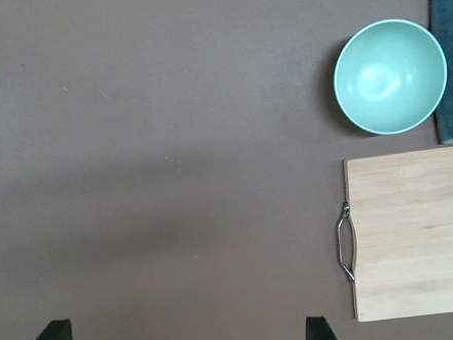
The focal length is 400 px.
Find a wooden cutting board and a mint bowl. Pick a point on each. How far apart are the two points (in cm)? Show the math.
Wooden cutting board: at (439, 235), depth ≈ 54.0 cm
Mint bowl: at (389, 76), depth ≈ 50.6 cm
Offset in the image plane ≈ 22.6 cm
Depth offset = 54.0 - 50.6 = 3.4 cm
Distance = √(offset in the image plane² + depth offset²) = √(22.6² + 3.4²) = 22.9 cm
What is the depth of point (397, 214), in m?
0.54
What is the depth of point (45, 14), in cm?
51.5
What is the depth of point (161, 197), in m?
0.55
